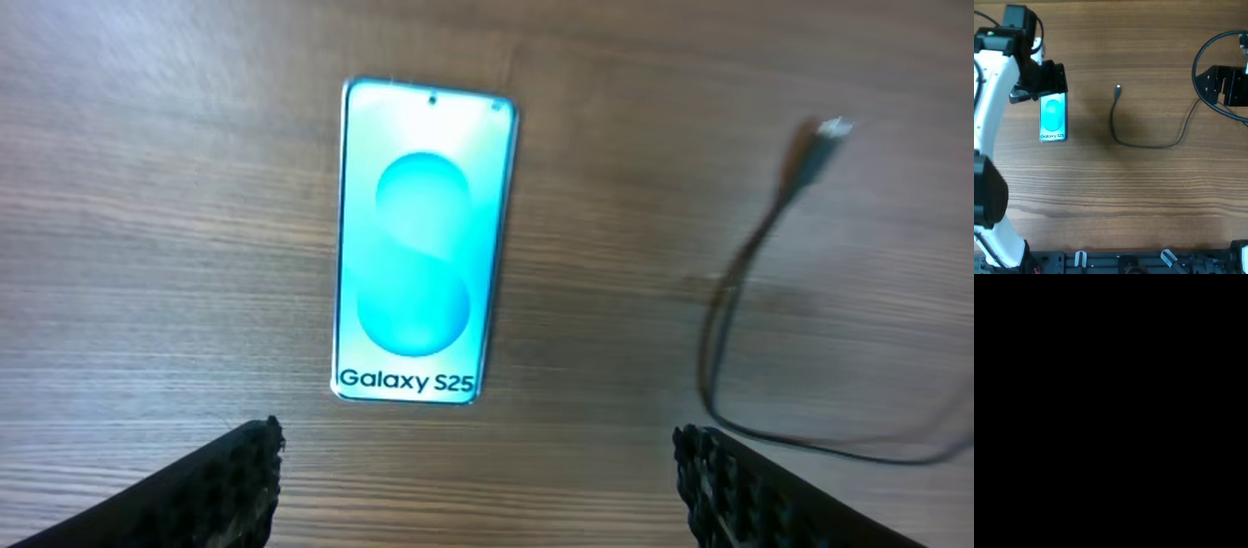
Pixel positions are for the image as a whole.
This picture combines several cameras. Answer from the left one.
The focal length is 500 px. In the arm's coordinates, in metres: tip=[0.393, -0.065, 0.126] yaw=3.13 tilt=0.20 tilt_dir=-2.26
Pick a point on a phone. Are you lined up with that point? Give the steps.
Phone: pixel (424, 244)
Spot straight below the gripper: (448, 263)
Offset right in the image: about -0.011 m
Offset up in the image: about 0.009 m
Image right, in the arm's axes = (cos(yaw), sin(yaw)) = (cos(3.13), sin(3.13)) = (-1.000, 0.012)
Image up, in the arm's axes = (-sin(yaw), cos(yaw)) = (-0.012, -1.000)
Move = offset right * image right + offset up * image up = -0.011 * (-1.000, 0.012) + 0.009 * (-0.012, -1.000) = (0.011, -0.009) m
Target = tip + move = (0.393, -0.065) + (0.011, -0.009) = (0.404, -0.074) m
Distance to move = sqrt(0.011^2 + (-0.009)^2) = 0.014 m
Lined up (within 0.02 m)? 0.014 < 0.02, so yes
